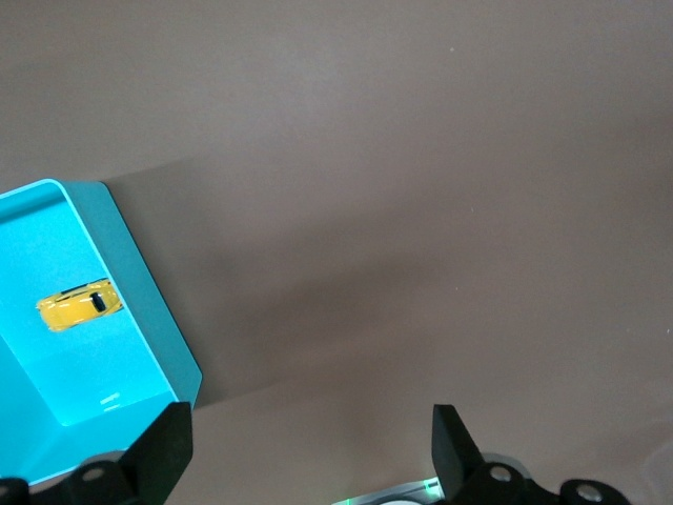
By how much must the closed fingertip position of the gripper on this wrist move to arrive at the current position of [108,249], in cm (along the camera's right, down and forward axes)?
(-24.5, -7.0, 28.3)

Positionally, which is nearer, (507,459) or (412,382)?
(412,382)

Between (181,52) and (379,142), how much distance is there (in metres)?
0.253

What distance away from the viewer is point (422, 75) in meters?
0.488

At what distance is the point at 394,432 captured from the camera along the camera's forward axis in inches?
24.83

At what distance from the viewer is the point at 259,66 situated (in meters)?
0.474

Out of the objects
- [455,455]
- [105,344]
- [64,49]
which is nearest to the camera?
[455,455]

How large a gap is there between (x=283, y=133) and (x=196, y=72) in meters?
0.120

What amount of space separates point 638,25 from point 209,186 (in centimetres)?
55.6

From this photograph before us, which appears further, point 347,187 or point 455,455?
point 347,187

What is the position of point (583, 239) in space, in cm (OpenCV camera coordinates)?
(33.6, -2.5, 56.0)

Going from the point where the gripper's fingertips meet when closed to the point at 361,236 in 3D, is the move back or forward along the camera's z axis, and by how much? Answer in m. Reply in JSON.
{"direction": "forward", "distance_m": 0.375}

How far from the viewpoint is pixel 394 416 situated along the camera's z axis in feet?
2.040

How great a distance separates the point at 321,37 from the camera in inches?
18.48

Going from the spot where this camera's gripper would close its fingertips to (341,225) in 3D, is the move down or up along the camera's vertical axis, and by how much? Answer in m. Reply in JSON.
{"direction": "up", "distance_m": 0.103}

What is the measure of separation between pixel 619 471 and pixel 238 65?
0.857 meters

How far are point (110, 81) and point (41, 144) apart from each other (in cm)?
11.6

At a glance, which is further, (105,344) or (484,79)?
(105,344)

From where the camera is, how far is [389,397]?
0.611m

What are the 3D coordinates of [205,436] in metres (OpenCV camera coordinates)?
(-0.203, 0.271, 0.612)

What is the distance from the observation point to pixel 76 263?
53.2 centimetres

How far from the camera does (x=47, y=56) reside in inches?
18.02

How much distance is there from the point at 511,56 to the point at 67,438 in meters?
0.779

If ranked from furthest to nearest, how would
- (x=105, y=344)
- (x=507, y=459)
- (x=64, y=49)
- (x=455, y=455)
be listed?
1. (x=507, y=459)
2. (x=105, y=344)
3. (x=64, y=49)
4. (x=455, y=455)

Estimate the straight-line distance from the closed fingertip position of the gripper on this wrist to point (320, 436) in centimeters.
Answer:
50.6

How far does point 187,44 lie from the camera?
0.463 m

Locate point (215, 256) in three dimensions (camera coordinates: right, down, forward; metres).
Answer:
(-0.164, -0.001, 0.535)
